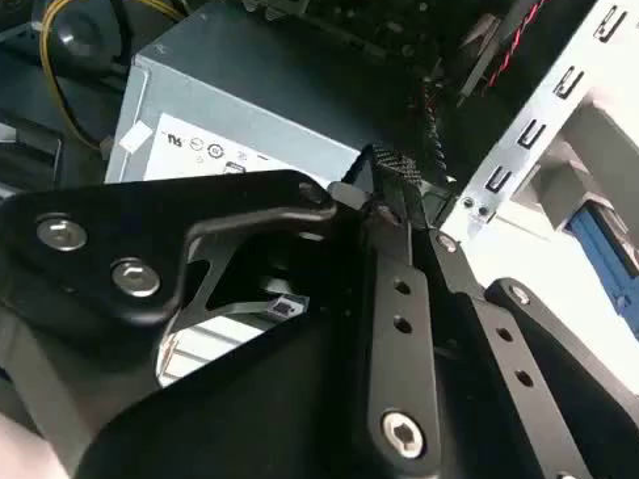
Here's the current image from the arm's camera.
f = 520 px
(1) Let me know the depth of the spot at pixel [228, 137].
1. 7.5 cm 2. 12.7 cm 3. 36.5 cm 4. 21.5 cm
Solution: 4
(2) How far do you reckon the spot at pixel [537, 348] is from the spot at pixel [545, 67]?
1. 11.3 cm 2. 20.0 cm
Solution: 1
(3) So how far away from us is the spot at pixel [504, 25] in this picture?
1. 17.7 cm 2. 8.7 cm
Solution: 1
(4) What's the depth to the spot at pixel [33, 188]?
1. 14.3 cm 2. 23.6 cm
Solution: 2
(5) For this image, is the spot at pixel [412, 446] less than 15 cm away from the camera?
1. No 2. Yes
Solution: 2
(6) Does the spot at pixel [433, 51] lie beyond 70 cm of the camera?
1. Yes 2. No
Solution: 2
